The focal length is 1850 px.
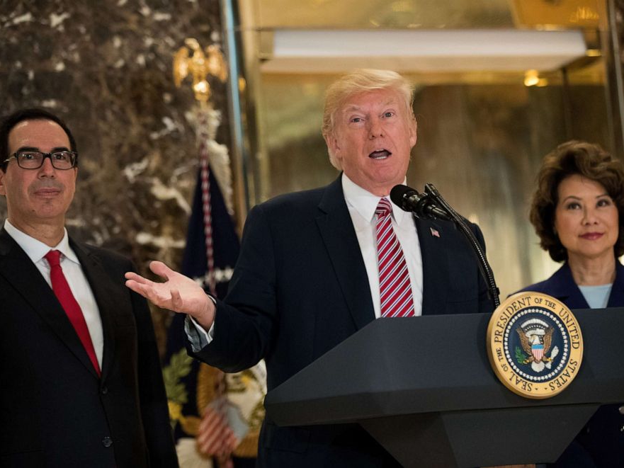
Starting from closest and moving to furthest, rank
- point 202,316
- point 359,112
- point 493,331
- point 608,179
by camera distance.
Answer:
1. point 493,331
2. point 202,316
3. point 359,112
4. point 608,179

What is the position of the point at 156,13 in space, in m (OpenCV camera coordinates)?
(-0.82, -1.17, 9.79)

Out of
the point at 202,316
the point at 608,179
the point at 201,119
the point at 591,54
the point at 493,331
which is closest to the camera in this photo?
the point at 493,331

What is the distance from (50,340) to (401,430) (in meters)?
1.98

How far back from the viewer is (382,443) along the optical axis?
390 cm

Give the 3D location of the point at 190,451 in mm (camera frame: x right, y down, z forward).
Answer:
(-559, 998, 8504)

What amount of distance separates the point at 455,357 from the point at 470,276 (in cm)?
161

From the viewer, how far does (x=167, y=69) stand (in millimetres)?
9693

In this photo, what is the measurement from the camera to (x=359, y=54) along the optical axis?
10.4 meters

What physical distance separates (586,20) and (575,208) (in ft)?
13.6

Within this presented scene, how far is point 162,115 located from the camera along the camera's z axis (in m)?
9.62

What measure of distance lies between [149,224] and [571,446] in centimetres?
421

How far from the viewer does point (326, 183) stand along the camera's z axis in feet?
34.2

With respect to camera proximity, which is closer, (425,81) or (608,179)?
(608,179)

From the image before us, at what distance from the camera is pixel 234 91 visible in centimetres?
976

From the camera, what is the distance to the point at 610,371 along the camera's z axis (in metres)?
3.70

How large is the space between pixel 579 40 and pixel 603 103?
1.34ft

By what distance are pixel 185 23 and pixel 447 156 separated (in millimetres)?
1983

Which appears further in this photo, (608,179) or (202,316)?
(608,179)

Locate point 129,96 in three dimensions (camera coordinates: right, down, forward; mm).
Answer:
(-942, -709, 9553)

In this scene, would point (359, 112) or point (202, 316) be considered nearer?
point (202, 316)

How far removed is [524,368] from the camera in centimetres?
353

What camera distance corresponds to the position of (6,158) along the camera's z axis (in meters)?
6.06
